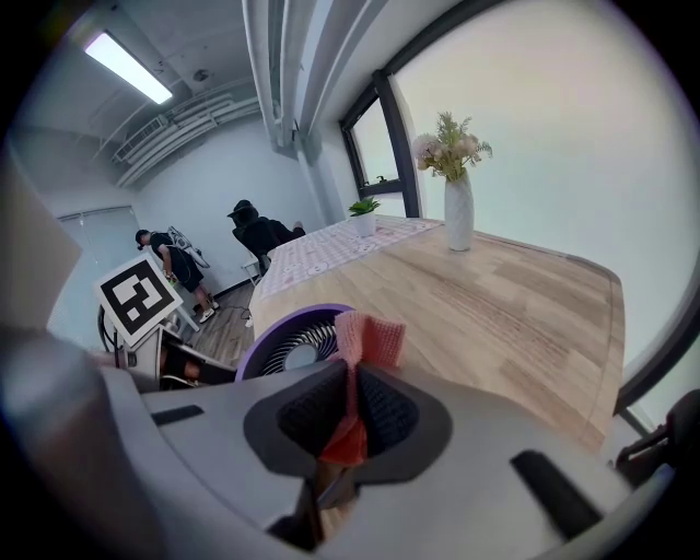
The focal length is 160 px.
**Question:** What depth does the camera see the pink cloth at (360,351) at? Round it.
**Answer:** 11 cm or so.

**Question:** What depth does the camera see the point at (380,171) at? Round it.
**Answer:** 151 cm or so.

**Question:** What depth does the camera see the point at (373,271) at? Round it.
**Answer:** 42 cm or so.

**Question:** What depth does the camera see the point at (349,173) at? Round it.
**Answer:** 183 cm or so.

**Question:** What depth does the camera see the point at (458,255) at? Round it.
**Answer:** 38 cm or so.

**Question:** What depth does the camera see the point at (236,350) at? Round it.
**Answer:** 140 cm or so.

